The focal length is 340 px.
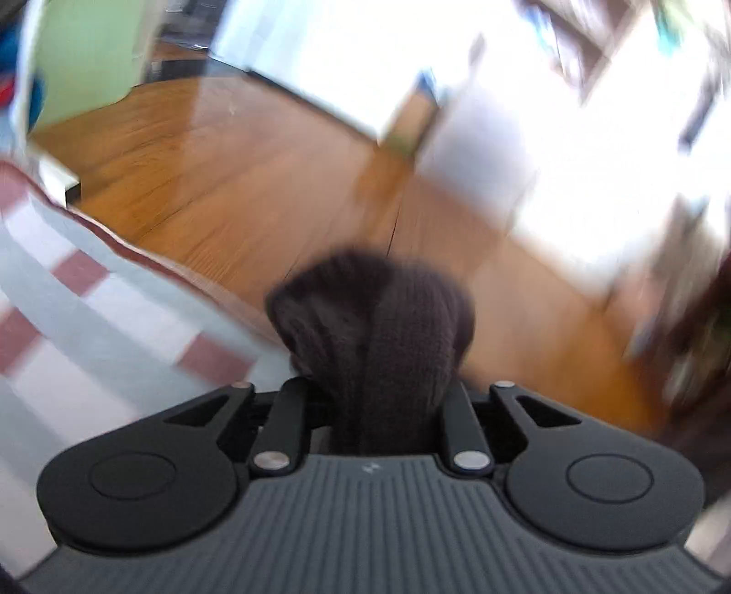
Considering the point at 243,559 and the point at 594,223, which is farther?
the point at 594,223

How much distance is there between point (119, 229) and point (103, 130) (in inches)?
7.06

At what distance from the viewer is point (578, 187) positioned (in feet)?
3.89

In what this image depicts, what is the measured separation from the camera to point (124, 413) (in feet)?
0.60

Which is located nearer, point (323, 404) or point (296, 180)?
point (323, 404)

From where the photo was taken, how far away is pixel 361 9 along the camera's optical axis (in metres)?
0.94

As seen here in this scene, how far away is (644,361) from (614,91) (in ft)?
3.56

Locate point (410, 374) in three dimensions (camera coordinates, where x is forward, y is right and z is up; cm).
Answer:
(8.4, 1.1, -2.1)

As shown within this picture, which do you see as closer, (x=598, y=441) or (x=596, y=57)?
(x=598, y=441)

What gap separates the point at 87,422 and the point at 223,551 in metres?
0.22

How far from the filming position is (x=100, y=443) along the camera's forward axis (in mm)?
55

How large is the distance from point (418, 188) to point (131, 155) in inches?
19.88

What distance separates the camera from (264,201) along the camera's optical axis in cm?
38.8

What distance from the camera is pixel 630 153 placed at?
1.02 meters

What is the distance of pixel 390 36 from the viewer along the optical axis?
3.292 feet

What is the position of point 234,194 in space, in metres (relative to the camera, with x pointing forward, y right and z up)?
(0.368, -0.156, 0.113)

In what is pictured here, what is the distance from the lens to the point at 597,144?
1066 mm

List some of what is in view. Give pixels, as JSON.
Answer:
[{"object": "bunched dark knit garment", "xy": [375, 320]}]
